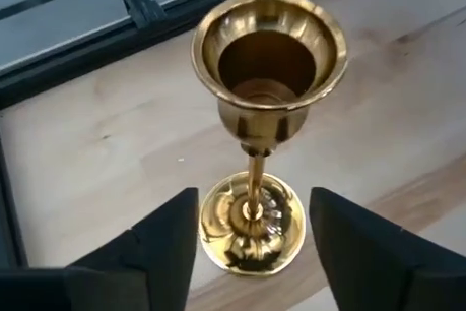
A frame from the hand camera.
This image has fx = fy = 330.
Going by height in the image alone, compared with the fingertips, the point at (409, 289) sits lower.
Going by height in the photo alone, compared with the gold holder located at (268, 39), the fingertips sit lower.
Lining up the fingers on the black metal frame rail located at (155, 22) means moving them 2.9 inches to the left and 2.4 inches up.
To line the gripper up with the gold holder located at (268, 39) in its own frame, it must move 2.1 inches up.
